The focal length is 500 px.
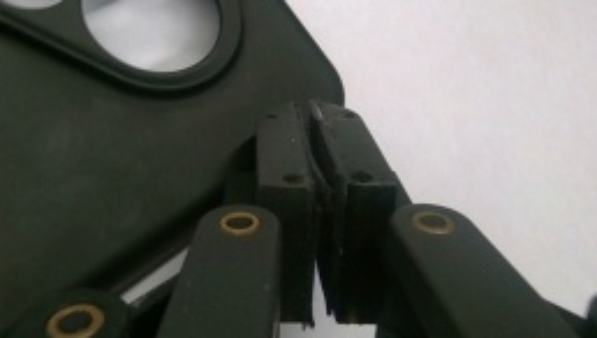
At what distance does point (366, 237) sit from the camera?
79mm

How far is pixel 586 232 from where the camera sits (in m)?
0.158

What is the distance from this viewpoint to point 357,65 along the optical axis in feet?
0.452

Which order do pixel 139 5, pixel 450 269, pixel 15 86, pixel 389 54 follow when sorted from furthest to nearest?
pixel 389 54 → pixel 139 5 → pixel 15 86 → pixel 450 269

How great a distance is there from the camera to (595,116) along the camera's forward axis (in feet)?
0.579

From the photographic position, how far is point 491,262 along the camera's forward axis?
65 millimetres

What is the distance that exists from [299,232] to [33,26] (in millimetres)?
65

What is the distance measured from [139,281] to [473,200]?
0.093m

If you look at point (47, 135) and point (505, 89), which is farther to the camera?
point (505, 89)

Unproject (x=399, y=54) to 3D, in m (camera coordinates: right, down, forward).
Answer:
(0.029, -0.033, 0.146)

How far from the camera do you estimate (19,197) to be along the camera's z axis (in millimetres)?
80

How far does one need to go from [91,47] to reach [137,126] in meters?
0.017

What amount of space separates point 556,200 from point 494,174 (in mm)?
24

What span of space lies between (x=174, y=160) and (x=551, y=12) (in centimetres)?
15.6

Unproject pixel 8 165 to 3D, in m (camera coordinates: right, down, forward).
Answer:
(-0.049, -0.001, 0.081)

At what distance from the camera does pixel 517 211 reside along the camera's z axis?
5.81 inches

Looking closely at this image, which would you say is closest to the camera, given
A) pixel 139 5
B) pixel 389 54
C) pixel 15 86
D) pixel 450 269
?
pixel 450 269

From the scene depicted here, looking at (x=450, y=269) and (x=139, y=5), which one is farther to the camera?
(x=139, y=5)

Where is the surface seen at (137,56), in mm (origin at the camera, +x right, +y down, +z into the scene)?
(-37, -26, 111)

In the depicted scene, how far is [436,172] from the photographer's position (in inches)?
5.47

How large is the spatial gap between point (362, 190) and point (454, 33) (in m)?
0.102

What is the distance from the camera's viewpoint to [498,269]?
6.4 cm

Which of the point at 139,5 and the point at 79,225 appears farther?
the point at 139,5
